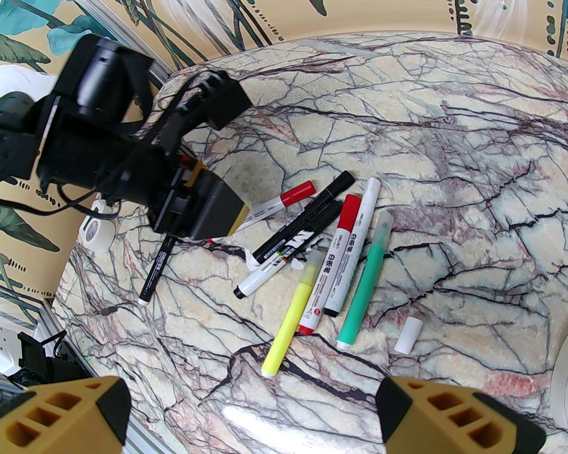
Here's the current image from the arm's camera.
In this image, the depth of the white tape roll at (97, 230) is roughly 0.49 metres.
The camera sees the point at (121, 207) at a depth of 0.54 metres.
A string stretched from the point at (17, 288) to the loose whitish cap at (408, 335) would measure 0.80 metres.
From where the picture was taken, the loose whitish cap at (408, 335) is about 0.21 metres away.
